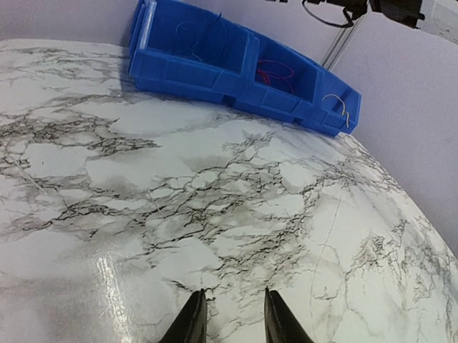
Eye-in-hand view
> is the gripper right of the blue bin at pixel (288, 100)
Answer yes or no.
no
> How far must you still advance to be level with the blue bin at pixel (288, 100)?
32.2 centimetres
